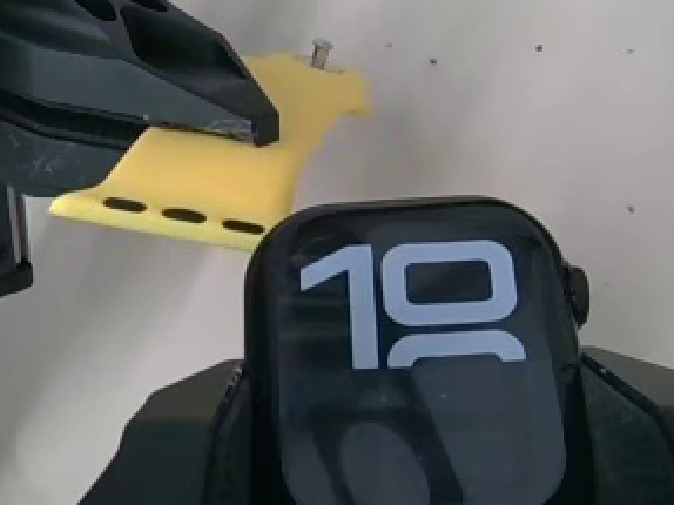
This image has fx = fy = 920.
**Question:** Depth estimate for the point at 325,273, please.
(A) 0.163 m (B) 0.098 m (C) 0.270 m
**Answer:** B

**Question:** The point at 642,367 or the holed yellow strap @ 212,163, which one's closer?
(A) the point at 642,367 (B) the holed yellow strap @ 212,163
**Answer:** A

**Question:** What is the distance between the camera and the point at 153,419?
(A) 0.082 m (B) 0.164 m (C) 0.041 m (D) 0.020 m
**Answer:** A

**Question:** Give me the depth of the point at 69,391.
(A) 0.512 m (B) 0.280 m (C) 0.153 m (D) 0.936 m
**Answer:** B

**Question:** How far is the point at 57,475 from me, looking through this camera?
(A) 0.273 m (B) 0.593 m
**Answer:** A

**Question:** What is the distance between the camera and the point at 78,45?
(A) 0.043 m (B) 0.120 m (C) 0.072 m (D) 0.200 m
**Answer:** B

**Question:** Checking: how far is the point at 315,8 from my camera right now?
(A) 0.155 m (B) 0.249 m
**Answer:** B

